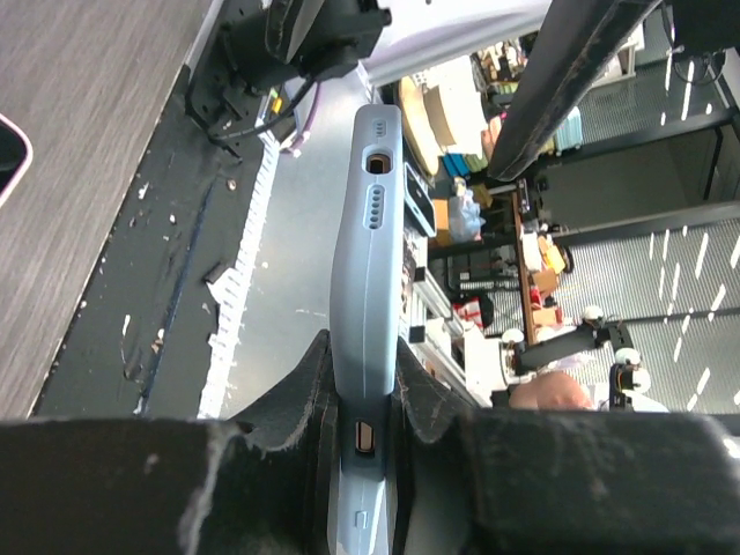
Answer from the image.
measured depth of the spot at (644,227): 4.24 meters
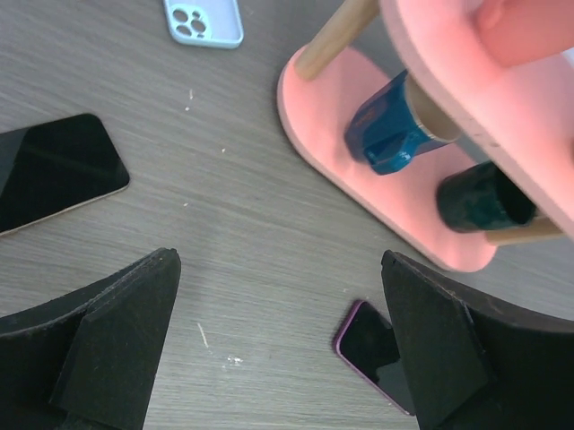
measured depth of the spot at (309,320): 0.38 meters
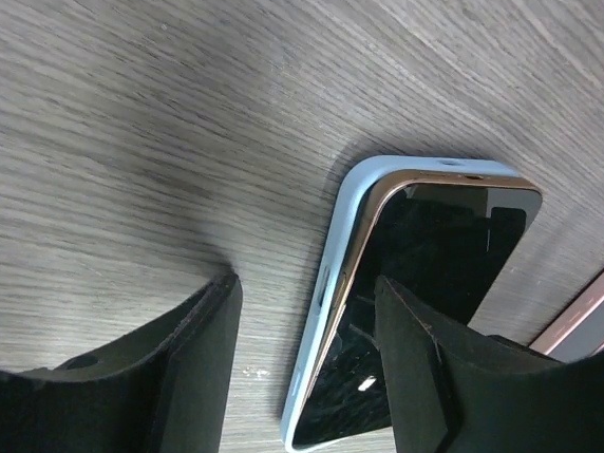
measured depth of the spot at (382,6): 0.12 meters
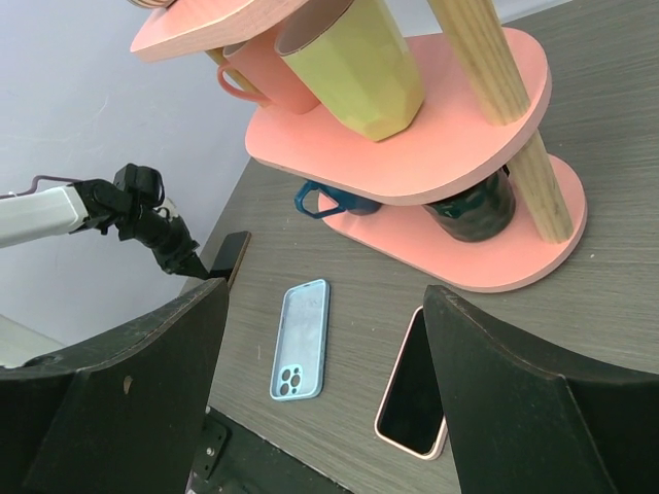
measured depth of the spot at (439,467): 0.38 meters
